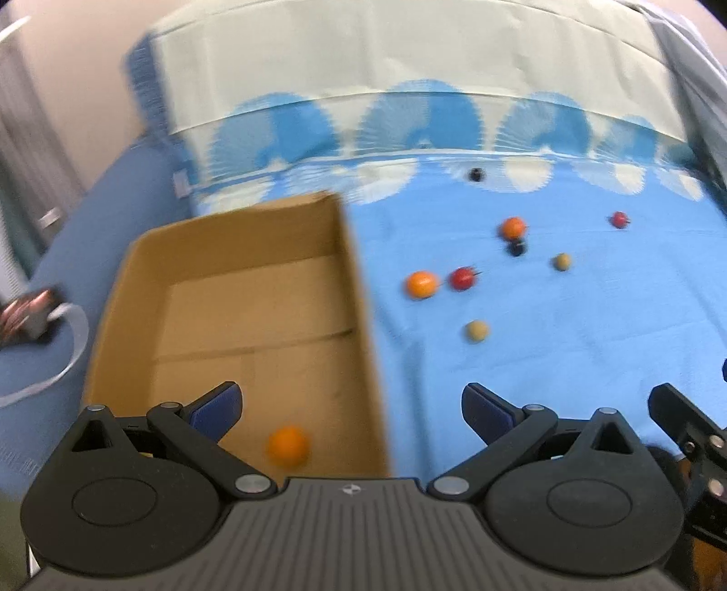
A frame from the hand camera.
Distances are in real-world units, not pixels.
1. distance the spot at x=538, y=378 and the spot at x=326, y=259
Approx. 12.3 inches
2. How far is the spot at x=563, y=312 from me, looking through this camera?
Approx. 15.6 inches
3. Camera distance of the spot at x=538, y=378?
Approx. 13.7 inches
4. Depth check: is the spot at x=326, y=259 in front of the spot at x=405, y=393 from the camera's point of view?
No
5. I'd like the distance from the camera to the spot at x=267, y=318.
Approx. 16.1 inches
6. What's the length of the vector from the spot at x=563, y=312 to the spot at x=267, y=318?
Approx. 15.4 inches
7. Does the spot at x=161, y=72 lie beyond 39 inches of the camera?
No
